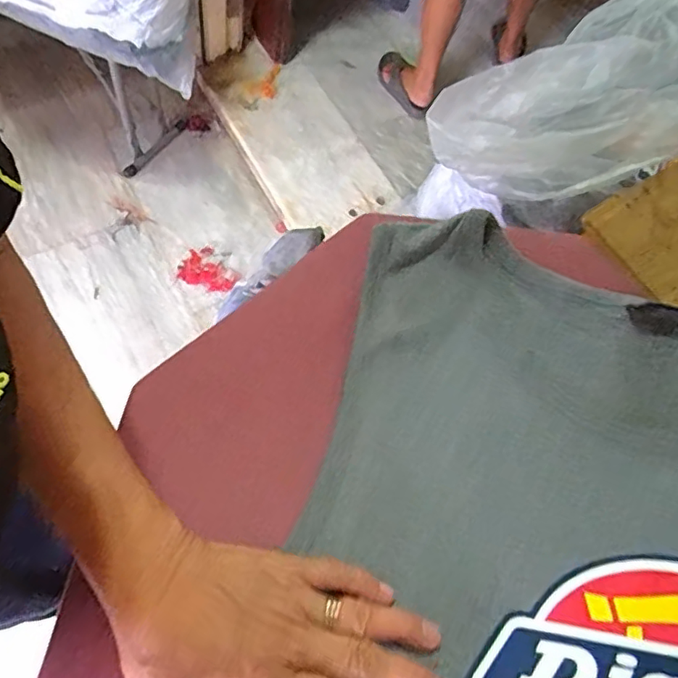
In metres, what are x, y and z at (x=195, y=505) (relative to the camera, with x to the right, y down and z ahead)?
(-0.092, 0.105, 0.376)

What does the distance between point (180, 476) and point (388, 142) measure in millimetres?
1342

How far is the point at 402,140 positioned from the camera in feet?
5.039

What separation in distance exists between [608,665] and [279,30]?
160.1cm

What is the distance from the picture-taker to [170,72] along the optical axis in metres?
1.115

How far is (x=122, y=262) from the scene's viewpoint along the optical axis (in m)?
1.374

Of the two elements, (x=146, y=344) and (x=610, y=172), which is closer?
(x=610, y=172)

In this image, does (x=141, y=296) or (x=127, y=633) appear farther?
(x=141, y=296)

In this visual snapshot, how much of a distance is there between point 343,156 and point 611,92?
2.375ft

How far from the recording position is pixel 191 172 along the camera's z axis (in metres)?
1.486

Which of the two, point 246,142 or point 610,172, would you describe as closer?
point 610,172

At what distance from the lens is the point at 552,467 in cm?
38.6

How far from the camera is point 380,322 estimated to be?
0.419m

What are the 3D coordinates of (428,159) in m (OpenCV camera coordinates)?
(0.238, -0.477, 1.503)

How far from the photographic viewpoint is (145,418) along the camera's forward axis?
15.11 inches

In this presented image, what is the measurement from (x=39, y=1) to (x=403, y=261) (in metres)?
0.975

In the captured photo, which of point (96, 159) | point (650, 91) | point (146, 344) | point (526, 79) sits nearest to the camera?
point (526, 79)

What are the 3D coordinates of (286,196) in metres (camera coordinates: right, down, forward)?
(-0.134, -0.362, 1.432)

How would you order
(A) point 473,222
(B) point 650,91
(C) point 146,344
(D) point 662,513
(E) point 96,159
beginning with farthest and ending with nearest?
(E) point 96,159
(C) point 146,344
(B) point 650,91
(A) point 473,222
(D) point 662,513

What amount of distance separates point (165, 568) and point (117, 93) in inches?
50.17

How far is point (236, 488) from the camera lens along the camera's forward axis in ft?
1.253

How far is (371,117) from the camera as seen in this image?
5.098 ft

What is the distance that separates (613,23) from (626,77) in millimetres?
111
